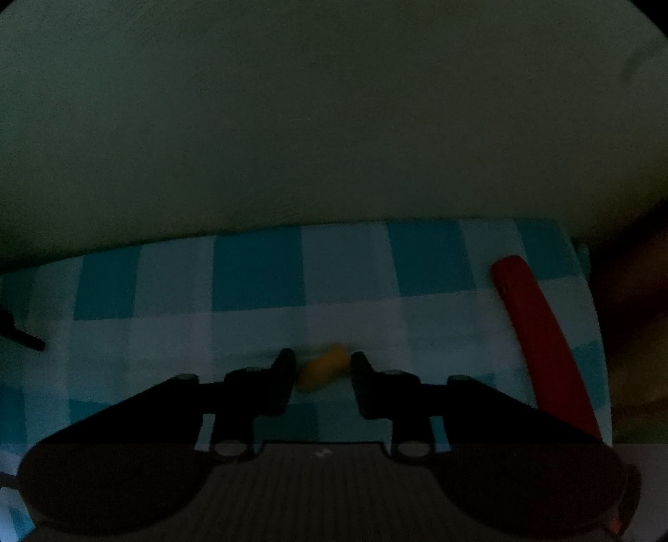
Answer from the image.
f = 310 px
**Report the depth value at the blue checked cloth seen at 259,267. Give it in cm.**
about 18.1 centimetres

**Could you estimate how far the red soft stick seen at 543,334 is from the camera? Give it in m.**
about 0.165 metres

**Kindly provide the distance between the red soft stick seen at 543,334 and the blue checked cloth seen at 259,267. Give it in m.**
about 0.186 metres

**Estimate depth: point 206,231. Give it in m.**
about 0.168 metres

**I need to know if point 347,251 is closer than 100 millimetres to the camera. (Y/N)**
N

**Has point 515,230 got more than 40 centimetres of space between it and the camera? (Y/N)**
N

